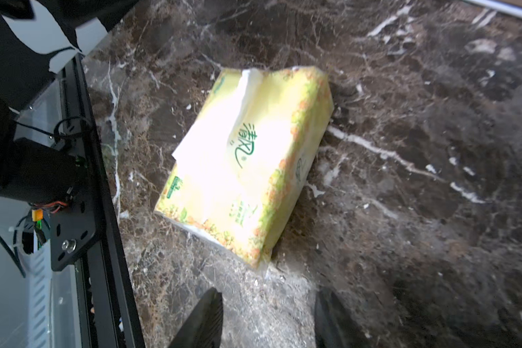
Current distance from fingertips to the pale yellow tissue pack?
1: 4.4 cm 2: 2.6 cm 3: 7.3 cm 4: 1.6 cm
3: 7.3 cm

